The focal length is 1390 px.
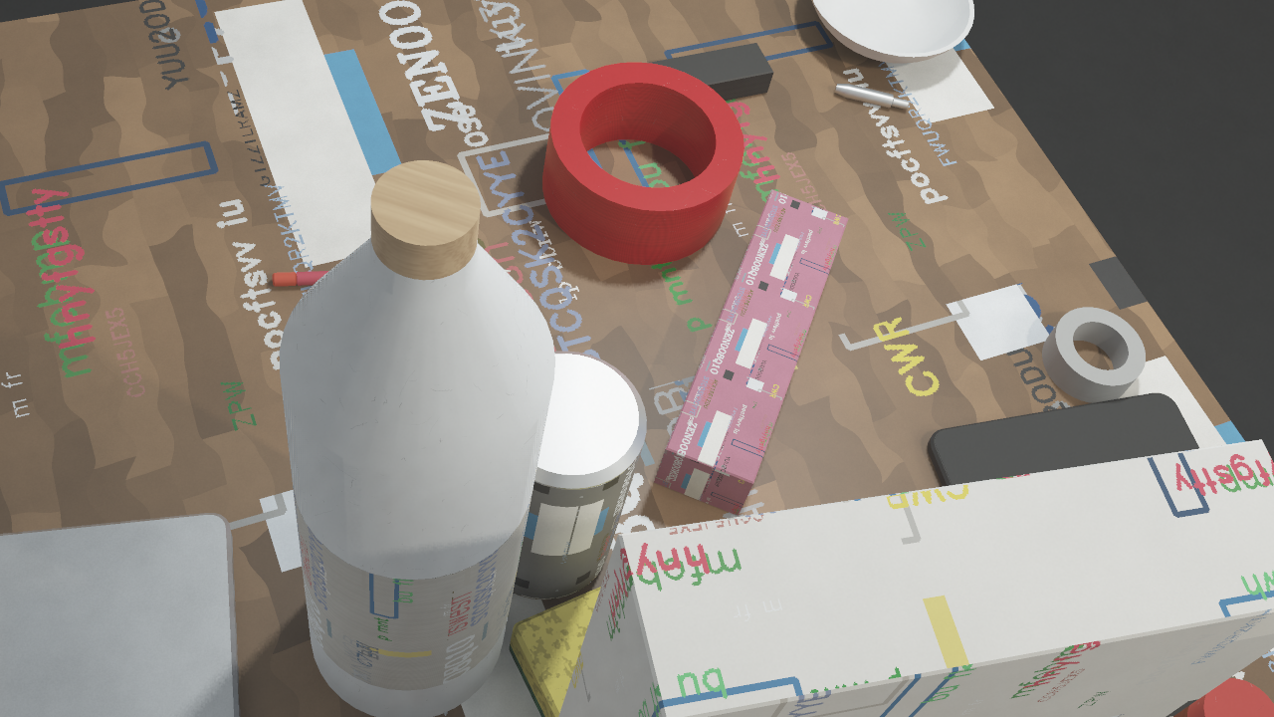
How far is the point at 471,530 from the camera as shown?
469 mm

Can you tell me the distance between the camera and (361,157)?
30.91 inches

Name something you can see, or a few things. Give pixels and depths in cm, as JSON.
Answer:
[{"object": "box", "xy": [751, 355], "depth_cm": 70.9}]

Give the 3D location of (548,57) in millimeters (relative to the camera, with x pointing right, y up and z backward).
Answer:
(-54, 184, -850)

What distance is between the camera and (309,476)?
1.494 ft

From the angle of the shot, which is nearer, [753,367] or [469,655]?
[469,655]

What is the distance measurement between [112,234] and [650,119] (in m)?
0.303

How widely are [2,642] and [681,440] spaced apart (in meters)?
0.315

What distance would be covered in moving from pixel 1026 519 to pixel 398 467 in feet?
0.604

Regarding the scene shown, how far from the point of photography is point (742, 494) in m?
0.680

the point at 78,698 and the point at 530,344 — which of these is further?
the point at 78,698

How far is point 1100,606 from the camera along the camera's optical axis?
366 mm

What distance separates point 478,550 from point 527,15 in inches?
18.59

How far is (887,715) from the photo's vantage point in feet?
1.224

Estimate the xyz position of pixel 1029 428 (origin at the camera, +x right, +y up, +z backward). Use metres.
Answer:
(0.210, -0.038, -0.745)

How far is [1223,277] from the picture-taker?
1.741 meters

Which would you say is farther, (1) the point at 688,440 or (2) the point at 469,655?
(1) the point at 688,440

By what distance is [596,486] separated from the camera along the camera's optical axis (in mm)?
563
